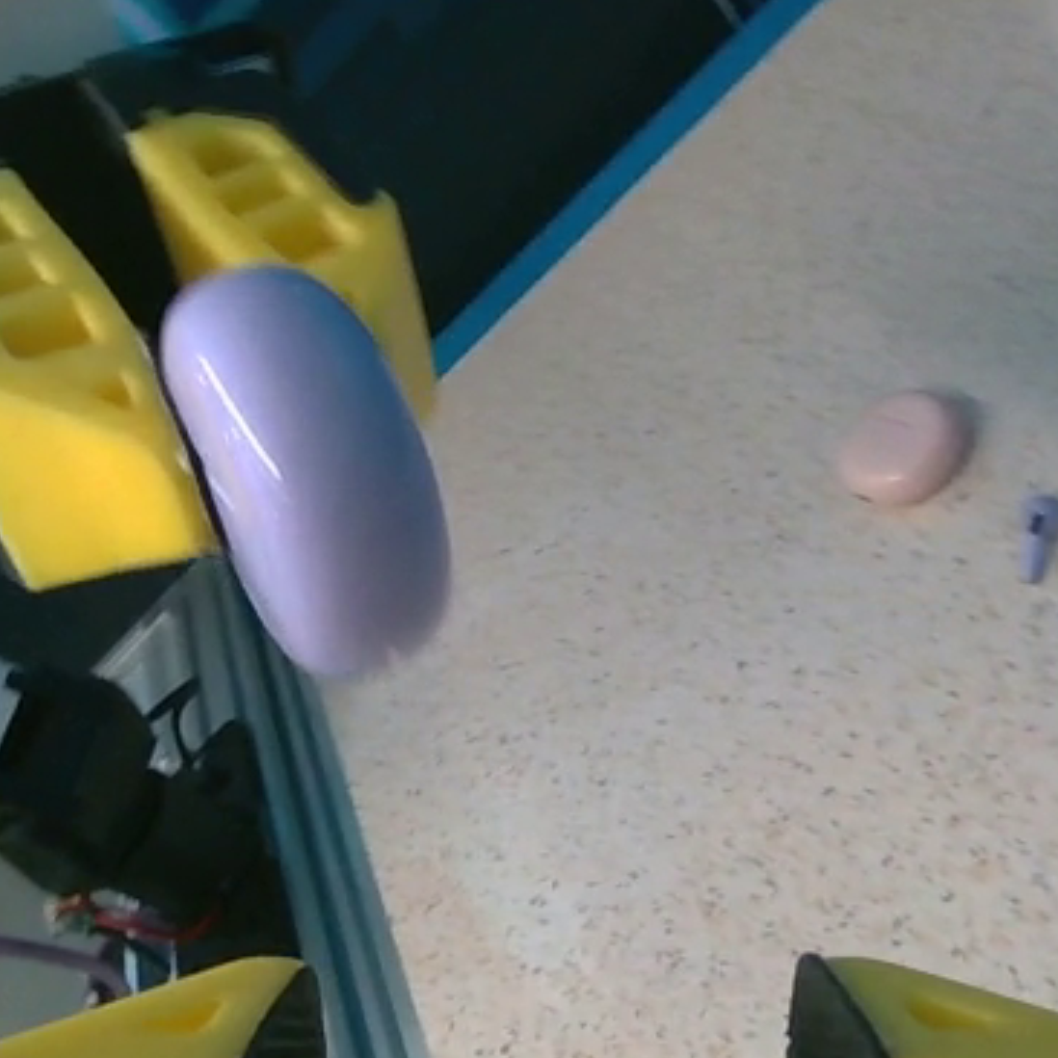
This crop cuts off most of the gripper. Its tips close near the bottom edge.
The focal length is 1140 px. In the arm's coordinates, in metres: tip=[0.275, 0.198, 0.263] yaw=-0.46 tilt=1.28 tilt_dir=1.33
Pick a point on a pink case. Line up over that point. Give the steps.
Pink case: at (903, 446)
Where the gripper would land: below the image
Gap right in the image ≈ -0.002 m
Gap up in the image ≈ 0.300 m
Image right, in the arm's axes = (cos(yaw), sin(yaw)) = (cos(-0.46), sin(-0.46)) = (0.896, -0.444)
Image up, in the arm's axes = (-sin(yaw), cos(yaw)) = (0.444, 0.896)
Move = gap right × image right + gap up × image up = -0.002 × (0.896, -0.444) + 0.300 × (0.444, 0.896) = (0.131, 0.270) m
Target = tip + move = (0.275, 0.198) + (0.131, 0.270) = (0.406, 0.468) m
Distance to move = √(0.131² + 0.270²) = 0.300 m
Lined up before moving (within 0.02 m)? 0.300 ≥ 0.02, so no
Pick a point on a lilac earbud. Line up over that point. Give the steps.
Lilac earbud: at (1042, 536)
Where the gripper would land: below the image
Gap right in the image ≈ 0.029 m
Gap up in the image ≈ 0.239 m
Image right, in the arm's axes = (cos(yaw), sin(yaw)) = (cos(-0.46), sin(-0.46)) = (0.896, -0.444)
Image up, in the arm's axes = (-sin(yaw), cos(yaw)) = (0.444, 0.896)
Move = gap right × image right + gap up × image up = 0.029 × (0.896, -0.444) + 0.239 × (0.444, 0.896) = (0.132, 0.201) m
Target = tip + move = (0.275, 0.198) + (0.132, 0.201) = (0.407, 0.399) m
Distance to move = √(0.132² + 0.201²) = 0.240 m
Lined up before moving (within 0.02 m)? 0.240 ≥ 0.02, so no
